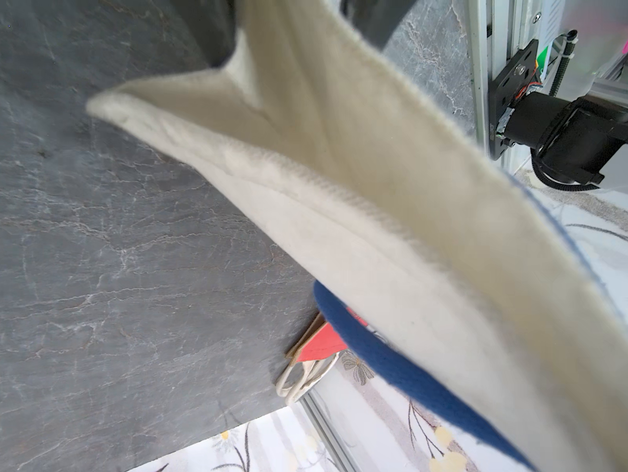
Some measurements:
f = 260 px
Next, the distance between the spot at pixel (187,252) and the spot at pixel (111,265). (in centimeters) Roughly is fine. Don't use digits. Five centimetres
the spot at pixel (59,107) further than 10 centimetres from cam Yes
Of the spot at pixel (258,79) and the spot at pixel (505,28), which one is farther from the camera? The spot at pixel (505,28)
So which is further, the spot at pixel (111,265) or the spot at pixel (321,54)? The spot at pixel (111,265)
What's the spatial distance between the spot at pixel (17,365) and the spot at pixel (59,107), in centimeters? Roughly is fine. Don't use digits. Nineteen centimetres
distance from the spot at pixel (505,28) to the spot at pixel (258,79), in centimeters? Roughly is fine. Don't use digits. Thirty-eight centimetres
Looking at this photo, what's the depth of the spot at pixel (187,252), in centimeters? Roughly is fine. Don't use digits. Twenty-three centimetres
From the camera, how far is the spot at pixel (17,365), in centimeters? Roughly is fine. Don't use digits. Nineteen centimetres
